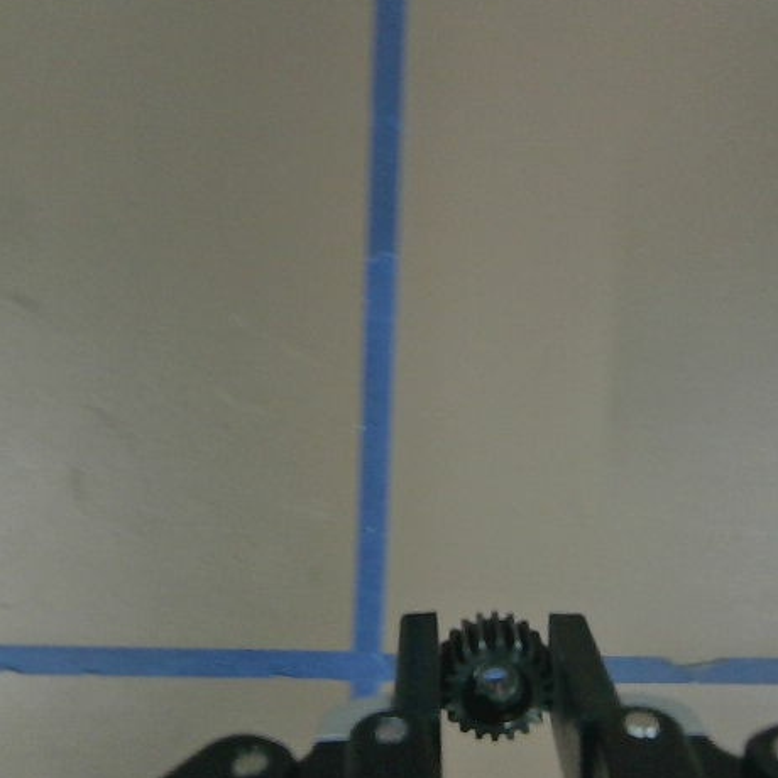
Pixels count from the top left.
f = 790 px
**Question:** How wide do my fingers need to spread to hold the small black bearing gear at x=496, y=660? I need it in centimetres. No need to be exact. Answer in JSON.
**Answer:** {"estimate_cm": 2}

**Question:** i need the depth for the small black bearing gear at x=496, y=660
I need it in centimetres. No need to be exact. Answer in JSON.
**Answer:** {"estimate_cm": 14}

